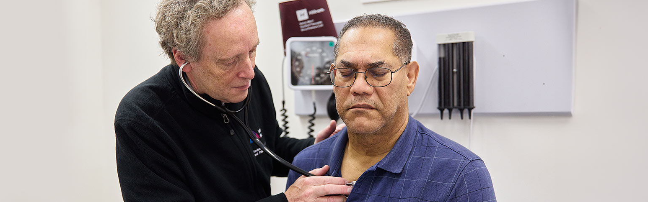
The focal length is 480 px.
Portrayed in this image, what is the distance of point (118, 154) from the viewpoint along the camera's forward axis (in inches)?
48.0

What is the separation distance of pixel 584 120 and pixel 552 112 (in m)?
0.10

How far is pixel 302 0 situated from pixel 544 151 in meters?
1.01

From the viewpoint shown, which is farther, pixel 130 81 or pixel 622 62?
pixel 130 81

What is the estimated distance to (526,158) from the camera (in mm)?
1713

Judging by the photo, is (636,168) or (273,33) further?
(273,33)

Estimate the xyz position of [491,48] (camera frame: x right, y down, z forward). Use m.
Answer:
(0.58, -0.18, 1.70)

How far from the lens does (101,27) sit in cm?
230

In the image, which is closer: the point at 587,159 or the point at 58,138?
the point at 587,159

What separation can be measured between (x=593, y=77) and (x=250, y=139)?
3.68 ft

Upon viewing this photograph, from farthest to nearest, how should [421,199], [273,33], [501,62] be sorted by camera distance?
[273,33]
[501,62]
[421,199]

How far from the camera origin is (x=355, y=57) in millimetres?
1160

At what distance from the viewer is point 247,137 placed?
147 cm

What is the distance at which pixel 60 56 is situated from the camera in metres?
2.00

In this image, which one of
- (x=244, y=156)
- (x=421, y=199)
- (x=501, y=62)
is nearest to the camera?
(x=421, y=199)

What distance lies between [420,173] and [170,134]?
0.65 meters

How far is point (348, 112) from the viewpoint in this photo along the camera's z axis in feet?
3.90

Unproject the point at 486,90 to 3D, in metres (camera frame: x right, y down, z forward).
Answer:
(0.57, -0.04, 1.72)

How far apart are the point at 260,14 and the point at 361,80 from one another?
3.54ft

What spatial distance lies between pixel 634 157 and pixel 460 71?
1.94 feet

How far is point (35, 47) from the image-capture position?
6.07ft

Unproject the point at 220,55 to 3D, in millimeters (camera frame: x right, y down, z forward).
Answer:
(-256, -111, 1179)

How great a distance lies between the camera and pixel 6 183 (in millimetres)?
1708
